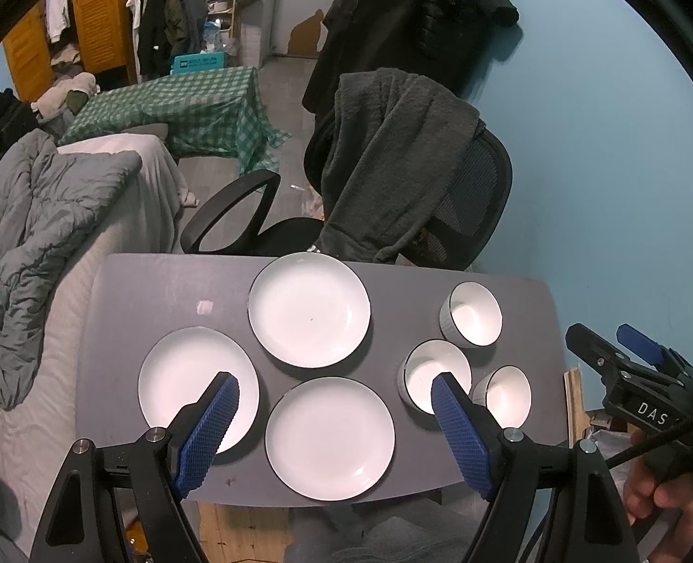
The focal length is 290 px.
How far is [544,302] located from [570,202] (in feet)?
0.783

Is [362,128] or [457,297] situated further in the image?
[362,128]

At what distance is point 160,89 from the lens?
104.2 centimetres

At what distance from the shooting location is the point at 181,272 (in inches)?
15.48

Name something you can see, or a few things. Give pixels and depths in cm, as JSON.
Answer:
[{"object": "bench", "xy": [156, 285], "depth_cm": 37.4}]

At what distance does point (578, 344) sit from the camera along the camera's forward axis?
131mm

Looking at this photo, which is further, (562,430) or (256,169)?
(256,169)

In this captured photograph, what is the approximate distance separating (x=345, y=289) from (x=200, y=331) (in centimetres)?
21.3

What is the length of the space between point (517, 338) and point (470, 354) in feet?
0.421

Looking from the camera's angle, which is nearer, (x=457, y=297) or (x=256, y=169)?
(x=457, y=297)

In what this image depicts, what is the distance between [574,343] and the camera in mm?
133

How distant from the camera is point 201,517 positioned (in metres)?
0.681

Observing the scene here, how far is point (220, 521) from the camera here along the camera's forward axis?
2.277 feet

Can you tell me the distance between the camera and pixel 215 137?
1.234 meters

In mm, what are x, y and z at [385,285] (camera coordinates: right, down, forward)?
(63, 7, 464)

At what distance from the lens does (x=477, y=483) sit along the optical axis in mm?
64

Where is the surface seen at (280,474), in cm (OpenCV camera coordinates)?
(-7.8, 23.2, 28.6)

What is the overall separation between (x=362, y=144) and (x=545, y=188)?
45.8 cm
